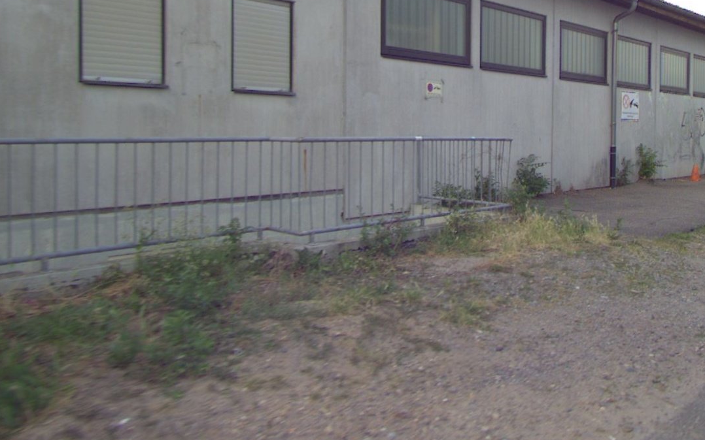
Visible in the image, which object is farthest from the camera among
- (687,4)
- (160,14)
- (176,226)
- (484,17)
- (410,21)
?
(687,4)

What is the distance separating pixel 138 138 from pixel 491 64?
5.59 m

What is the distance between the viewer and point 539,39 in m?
10.8

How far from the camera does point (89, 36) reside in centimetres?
584

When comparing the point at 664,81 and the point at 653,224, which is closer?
the point at 653,224

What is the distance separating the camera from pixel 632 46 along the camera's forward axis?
1311 cm

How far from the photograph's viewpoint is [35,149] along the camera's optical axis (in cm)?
564

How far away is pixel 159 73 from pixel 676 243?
18.5 ft

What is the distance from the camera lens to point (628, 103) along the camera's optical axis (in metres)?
12.9

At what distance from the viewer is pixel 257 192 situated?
281 inches

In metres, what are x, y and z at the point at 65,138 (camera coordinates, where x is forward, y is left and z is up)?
(4.70, 2.00, 0.56)

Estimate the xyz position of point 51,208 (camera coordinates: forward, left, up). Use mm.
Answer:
(4936, 2172, 96)

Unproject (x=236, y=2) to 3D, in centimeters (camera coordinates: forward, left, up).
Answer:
(675, 122, 221)

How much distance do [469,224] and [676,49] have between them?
35.8 feet

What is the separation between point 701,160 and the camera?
589 inches

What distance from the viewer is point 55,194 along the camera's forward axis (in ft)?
18.9

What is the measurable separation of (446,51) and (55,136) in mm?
5266

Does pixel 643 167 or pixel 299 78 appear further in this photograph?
pixel 643 167

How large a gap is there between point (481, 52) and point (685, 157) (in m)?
9.03

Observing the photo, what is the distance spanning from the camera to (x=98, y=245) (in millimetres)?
6074

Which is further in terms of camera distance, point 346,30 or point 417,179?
point 417,179

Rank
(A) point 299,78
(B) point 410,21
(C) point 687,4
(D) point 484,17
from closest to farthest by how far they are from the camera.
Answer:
1. (A) point 299,78
2. (B) point 410,21
3. (D) point 484,17
4. (C) point 687,4

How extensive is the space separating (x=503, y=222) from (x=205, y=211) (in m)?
3.21
